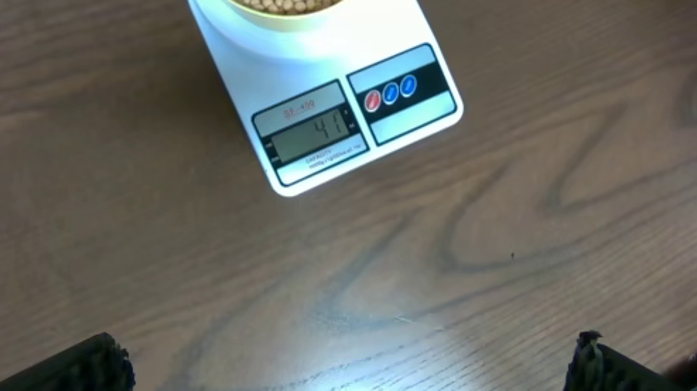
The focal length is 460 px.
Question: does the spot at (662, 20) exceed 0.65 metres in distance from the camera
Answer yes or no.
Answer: no

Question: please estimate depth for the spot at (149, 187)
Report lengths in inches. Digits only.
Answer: 12.8

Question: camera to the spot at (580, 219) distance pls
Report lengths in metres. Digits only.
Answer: 0.353

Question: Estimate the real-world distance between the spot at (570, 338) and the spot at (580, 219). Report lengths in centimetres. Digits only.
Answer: 9.1

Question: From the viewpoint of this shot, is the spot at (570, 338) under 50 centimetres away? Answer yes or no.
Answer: yes

